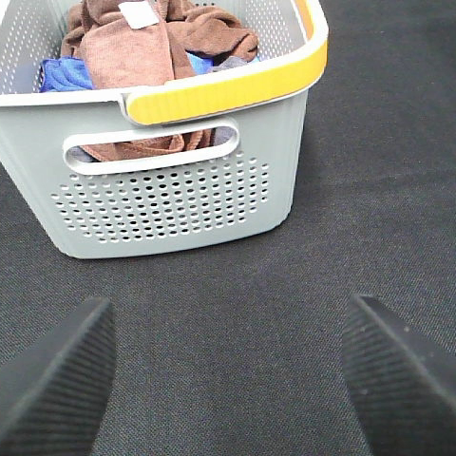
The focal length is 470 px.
Would a small pan to the right move the blue cloth seen at [63, 75] closer to the edge of the picture?
Yes
If this image were split down the middle into two tiles, which tile would hold the part of the blue cloth seen at [63, 75], left or right?
Left
